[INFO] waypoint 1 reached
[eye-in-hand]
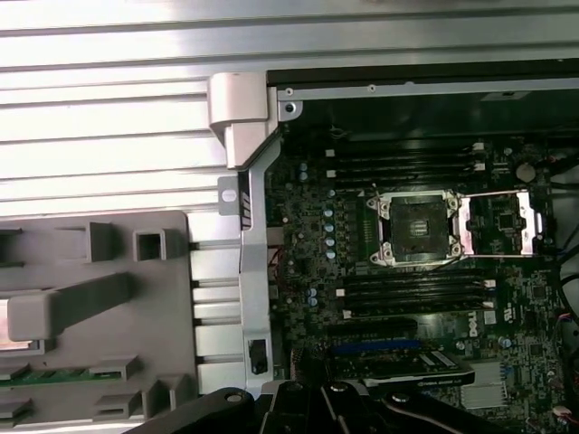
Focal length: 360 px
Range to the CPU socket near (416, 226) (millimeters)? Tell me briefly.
360 mm, roughly.

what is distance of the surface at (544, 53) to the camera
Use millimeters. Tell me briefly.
Close to 383 mm.

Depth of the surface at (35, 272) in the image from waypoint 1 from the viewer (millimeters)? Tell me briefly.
Around 368 mm.

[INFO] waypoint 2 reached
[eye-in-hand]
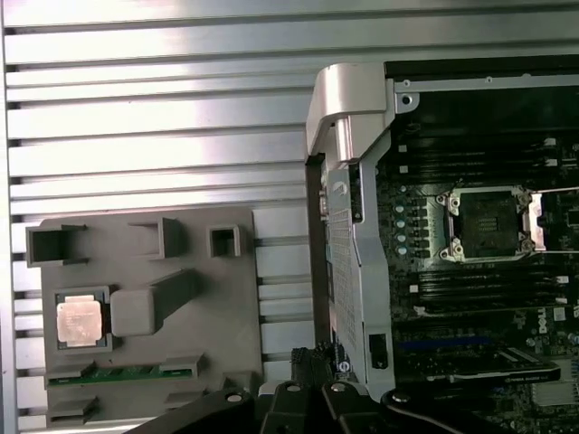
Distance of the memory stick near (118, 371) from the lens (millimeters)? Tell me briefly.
350 mm from the camera.

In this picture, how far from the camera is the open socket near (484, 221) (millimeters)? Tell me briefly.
358 mm.

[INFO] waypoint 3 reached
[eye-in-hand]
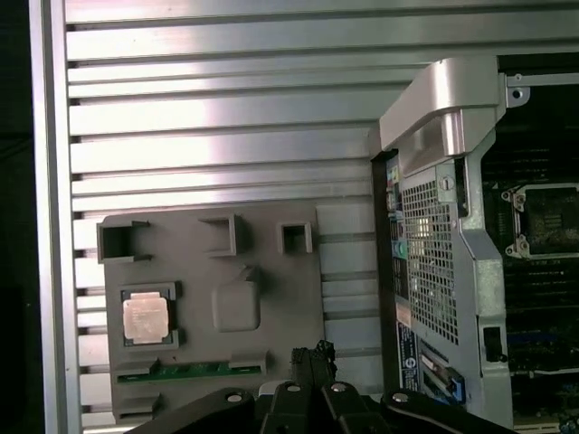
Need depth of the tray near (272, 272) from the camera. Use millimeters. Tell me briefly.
About 368 mm from the camera.

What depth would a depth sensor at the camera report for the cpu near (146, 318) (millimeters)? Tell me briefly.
Looks like 346 mm.

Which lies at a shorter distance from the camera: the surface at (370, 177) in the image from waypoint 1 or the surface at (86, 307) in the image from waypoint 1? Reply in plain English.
The surface at (86, 307) in the image from waypoint 1, it seems.

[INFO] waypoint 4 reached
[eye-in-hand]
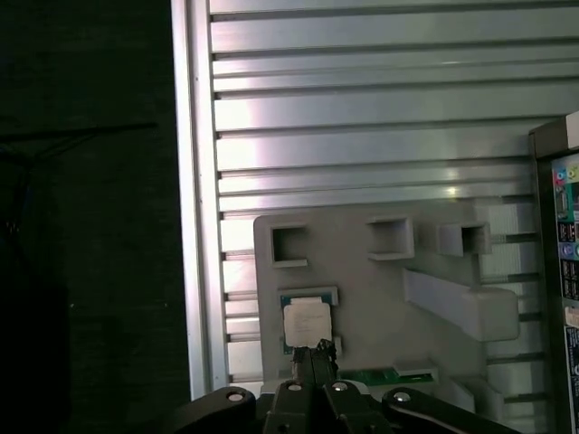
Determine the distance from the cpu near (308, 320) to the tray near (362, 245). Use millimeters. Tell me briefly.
Looks like 88 mm.

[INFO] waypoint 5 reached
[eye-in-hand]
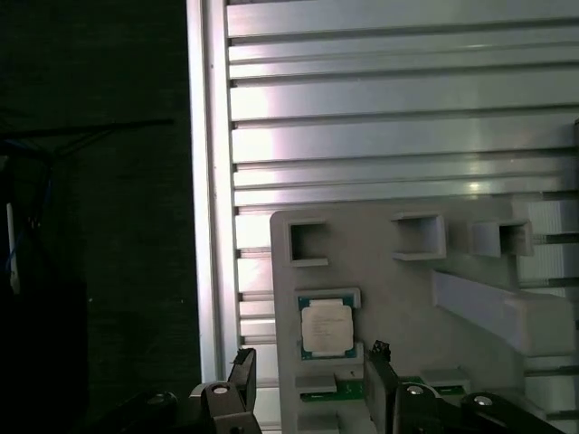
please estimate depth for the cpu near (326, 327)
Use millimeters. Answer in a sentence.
It's roughly 305 mm from the lens.

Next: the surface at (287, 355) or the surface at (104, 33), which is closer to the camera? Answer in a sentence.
It's the surface at (287, 355).

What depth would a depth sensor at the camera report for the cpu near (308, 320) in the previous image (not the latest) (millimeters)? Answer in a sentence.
I'd say 329 mm.

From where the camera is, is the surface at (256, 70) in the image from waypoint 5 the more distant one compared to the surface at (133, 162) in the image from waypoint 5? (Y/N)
N

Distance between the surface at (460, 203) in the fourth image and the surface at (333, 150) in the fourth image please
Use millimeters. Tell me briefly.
Roughly 137 mm.

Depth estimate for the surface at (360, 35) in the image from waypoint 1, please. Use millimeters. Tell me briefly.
Approximately 385 mm.

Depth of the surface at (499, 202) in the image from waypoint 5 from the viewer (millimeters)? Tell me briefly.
Roughly 322 mm.

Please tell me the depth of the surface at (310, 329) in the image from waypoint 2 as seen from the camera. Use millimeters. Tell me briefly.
372 mm or so.

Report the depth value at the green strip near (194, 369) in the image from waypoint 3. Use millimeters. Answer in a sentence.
That's 347 mm.

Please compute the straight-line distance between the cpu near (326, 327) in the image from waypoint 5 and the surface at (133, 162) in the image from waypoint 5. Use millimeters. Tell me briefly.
About 1077 mm.

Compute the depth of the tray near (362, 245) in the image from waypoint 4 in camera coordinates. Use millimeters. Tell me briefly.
Looks like 348 mm.

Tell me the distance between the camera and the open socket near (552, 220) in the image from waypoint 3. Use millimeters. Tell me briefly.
Approximately 356 mm.

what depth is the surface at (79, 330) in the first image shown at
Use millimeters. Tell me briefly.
Roughly 368 mm from the viewpoint.

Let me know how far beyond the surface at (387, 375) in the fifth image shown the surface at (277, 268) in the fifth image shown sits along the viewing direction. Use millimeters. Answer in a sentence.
It's 201 mm farther away.

